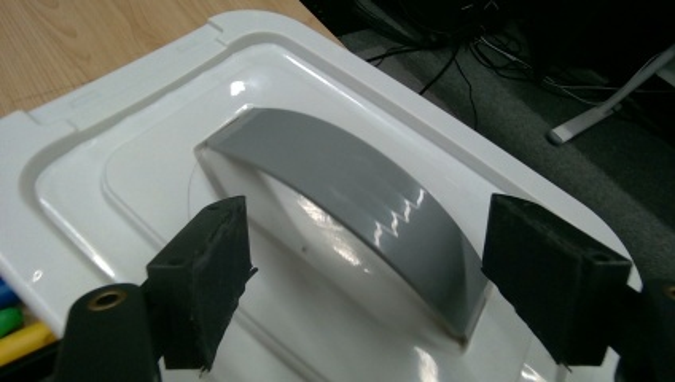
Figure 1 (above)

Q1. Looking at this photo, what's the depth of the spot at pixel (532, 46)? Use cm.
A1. 151 centimetres

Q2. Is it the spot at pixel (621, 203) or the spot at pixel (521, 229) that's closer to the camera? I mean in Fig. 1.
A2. The spot at pixel (521, 229)

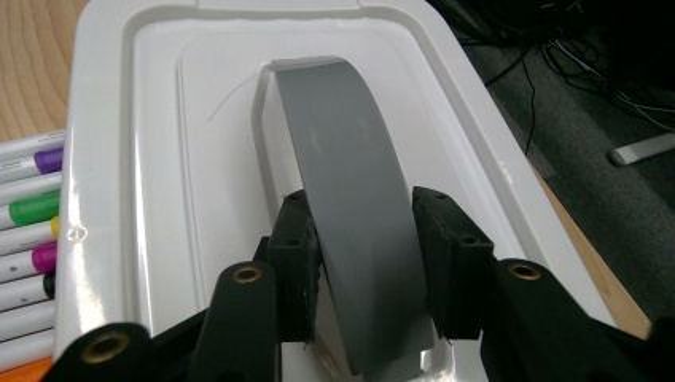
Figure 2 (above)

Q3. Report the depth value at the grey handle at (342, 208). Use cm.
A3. 9 centimetres

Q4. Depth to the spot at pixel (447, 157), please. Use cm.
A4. 23 centimetres

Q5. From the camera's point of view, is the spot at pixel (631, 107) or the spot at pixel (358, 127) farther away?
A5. The spot at pixel (631, 107)

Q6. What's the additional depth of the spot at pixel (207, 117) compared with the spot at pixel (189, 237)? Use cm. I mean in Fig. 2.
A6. 3 centimetres

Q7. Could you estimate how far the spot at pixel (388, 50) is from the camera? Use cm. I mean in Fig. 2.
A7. 26 centimetres

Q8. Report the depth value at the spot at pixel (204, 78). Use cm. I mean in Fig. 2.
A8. 22 centimetres

